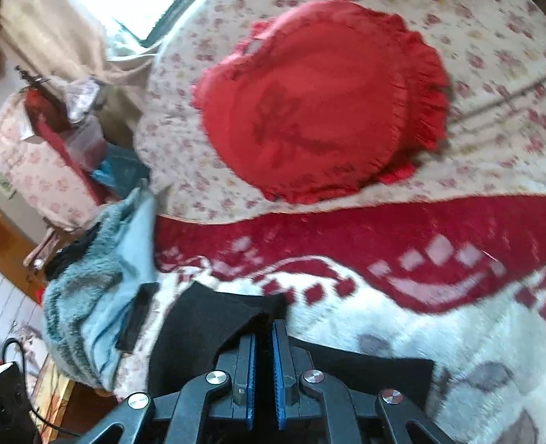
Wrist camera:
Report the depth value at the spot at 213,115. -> 0.406 meters
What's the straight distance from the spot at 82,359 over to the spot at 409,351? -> 0.632 meters
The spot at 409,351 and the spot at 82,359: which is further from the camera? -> The spot at 82,359
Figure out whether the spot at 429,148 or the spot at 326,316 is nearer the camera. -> The spot at 326,316
